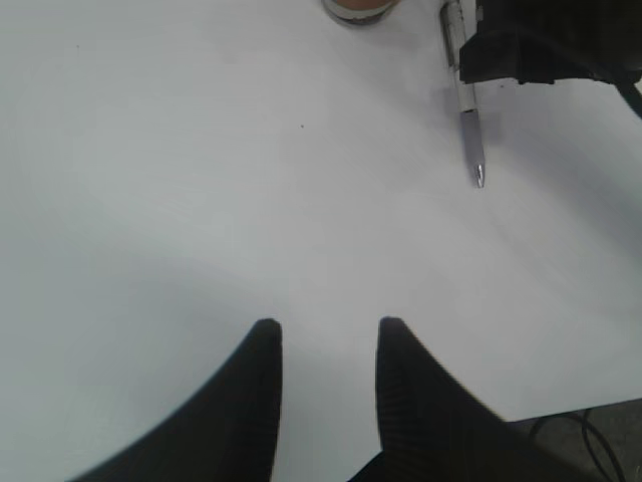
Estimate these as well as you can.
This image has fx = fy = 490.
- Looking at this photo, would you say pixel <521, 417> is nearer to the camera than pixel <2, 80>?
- Nope
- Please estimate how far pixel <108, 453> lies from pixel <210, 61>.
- 24.8cm
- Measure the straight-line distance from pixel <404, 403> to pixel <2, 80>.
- 31.0cm
